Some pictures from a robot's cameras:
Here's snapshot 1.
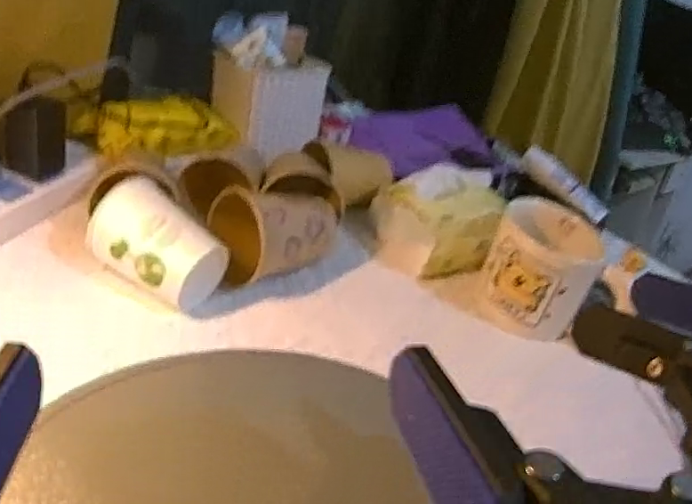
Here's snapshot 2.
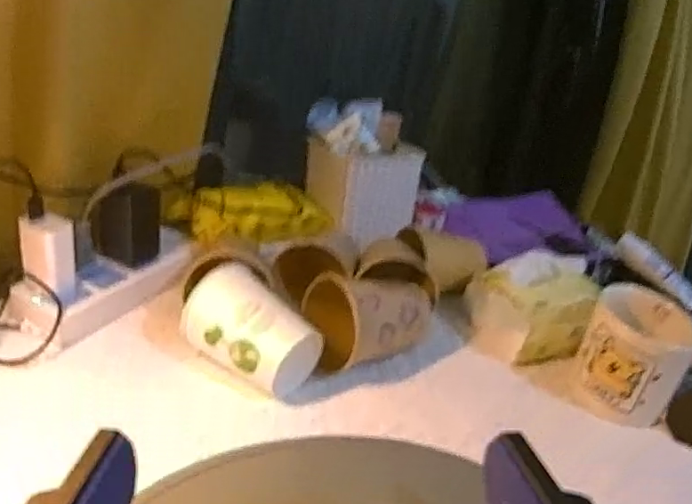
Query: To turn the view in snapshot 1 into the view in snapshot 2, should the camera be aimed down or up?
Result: up
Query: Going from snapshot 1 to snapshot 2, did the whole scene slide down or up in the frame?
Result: down
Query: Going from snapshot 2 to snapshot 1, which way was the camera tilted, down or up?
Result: down
